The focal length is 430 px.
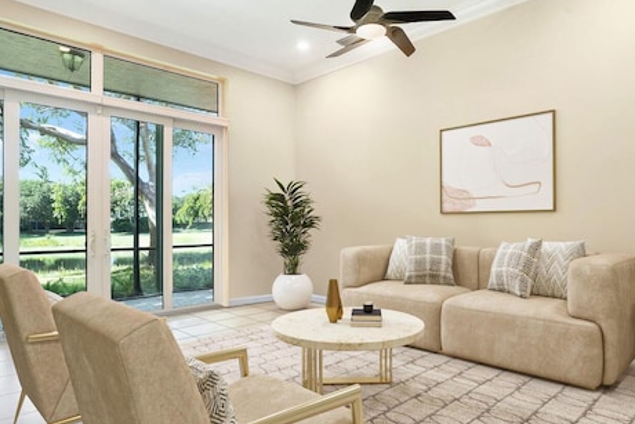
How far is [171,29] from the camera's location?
517cm

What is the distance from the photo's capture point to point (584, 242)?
3416 millimetres

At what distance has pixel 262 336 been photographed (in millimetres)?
4255

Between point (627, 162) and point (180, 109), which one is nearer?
point (627, 162)

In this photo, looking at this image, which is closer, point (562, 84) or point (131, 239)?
point (562, 84)

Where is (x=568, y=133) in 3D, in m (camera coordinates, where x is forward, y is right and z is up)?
(3.72, 2.22, 0.70)

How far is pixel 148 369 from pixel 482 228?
3.92m

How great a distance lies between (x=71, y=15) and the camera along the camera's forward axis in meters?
4.53

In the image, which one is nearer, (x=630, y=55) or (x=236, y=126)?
(x=630, y=55)

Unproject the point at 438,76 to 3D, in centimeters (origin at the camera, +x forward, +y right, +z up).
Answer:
(471, 134, 149)

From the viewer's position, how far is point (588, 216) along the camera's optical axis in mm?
3589

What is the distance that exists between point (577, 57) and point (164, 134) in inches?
175

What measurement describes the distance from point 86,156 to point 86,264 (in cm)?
114

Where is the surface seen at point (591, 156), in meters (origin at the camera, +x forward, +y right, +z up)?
(3.59, 2.35, 0.47)

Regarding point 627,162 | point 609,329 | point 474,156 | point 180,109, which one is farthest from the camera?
point 180,109

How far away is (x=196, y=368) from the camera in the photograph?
3.94ft

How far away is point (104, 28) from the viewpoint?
15.7 feet

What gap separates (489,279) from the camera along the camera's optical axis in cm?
380

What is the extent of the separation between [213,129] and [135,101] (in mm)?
1021

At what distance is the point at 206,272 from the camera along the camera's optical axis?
5.74 meters

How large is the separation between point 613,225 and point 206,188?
14.9ft

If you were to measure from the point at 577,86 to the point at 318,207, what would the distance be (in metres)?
3.46

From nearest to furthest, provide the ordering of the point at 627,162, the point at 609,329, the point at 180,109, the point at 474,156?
the point at 609,329, the point at 627,162, the point at 474,156, the point at 180,109
